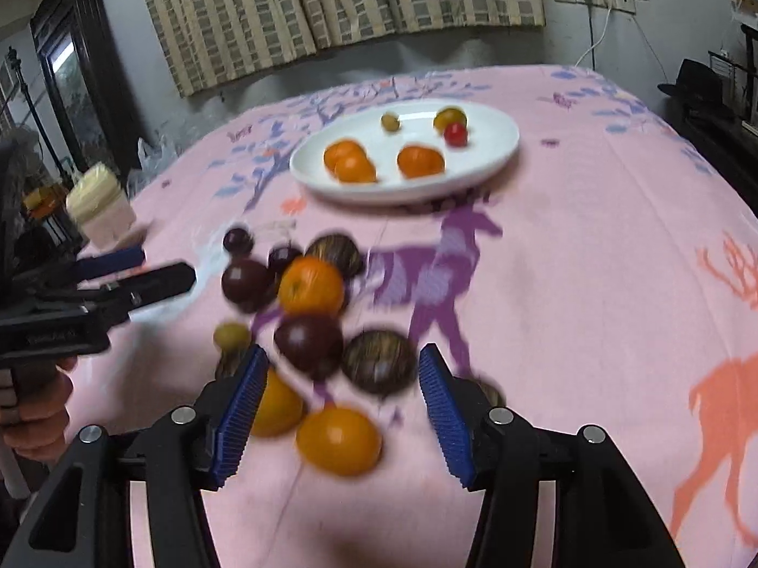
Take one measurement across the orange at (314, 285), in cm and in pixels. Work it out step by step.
Physical span ≈ 4.0 cm
Edge pixels: (279, 284), (344, 286)
Span in pixels = √((344 − 279)² + (286 − 284)²) = 65 px
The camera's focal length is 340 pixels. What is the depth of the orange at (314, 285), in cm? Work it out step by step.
Distance = focal length × physical span ÷ span in pixels = 340 × 4.0 ÷ 65 = 20.9 cm
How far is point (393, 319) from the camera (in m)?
0.20
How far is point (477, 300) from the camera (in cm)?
19.2
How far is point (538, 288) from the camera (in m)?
0.18
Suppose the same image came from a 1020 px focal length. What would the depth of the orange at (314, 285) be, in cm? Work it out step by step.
Distance = focal length × physical span ÷ span in pixels = 1020 × 4.0 ÷ 65 = 62.8 cm
